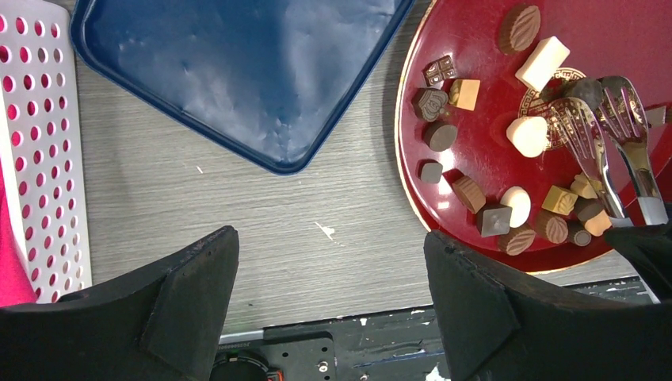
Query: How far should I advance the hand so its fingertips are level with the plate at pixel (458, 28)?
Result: That'd be 18.4 cm.
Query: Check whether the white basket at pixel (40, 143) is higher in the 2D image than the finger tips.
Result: Yes.
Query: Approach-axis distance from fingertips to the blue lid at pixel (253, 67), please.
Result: 15.4 cm in the pointing direction.
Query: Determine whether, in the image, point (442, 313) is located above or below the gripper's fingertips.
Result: Point (442, 313) appears below the gripper's fingertips in the image.
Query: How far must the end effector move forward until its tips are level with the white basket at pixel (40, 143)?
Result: Still 7.6 cm.
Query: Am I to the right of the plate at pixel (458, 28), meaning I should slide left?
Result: no
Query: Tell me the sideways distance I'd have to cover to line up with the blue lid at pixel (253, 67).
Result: It's 5.9 cm to the left.
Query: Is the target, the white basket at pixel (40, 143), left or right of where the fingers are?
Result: Left, as far as I can tell.
